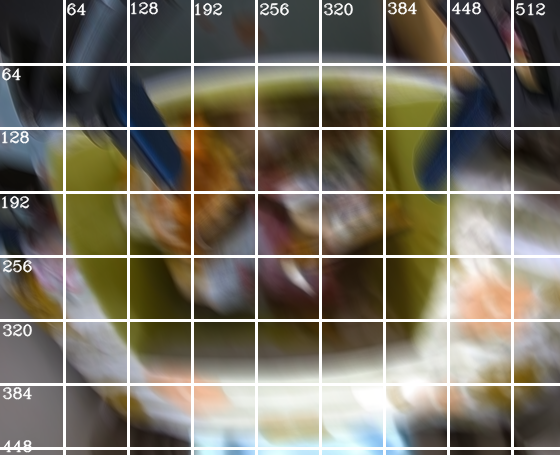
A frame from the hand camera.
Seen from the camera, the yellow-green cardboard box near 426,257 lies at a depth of 0.214 metres.
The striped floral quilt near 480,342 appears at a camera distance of 0.614 metres.
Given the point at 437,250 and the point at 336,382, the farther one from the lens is the point at 336,382.
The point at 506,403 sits 0.660 metres from the camera.
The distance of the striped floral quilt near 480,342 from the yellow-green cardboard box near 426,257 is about 0.688 metres.
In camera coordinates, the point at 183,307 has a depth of 0.317 metres.
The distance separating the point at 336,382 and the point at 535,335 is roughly 0.699 metres.
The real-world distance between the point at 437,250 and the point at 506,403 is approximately 1.126 metres.
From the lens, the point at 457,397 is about 0.749 metres away.
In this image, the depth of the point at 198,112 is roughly 0.249 metres.
